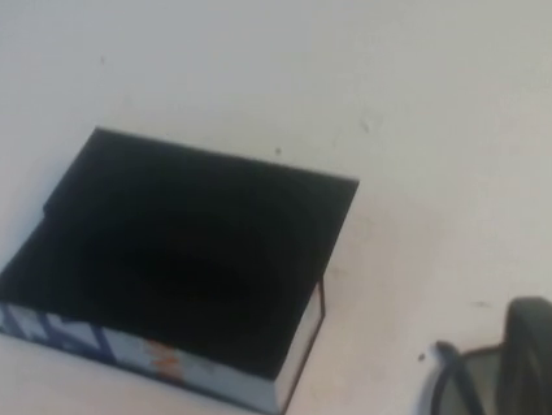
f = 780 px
From the camera's point of view, is point (417, 176) more than 19 centimetres away? Answer in JSON. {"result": true}
For my depth test, please say which of point (55, 38) and point (191, 200) is the farther object. Answer in JSON. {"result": "point (55, 38)"}
How far is point (457, 104) from me, looking through this camera, in centimeters? Answer in JSON. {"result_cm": 52.4}
Point (430, 11) vs point (404, 154): is the first one farther from the camera? Answer in JSON. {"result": true}
Find the distance between point (40, 139) and the camera. Report lengths in centimeters. Answer in JSON. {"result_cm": 53.0}
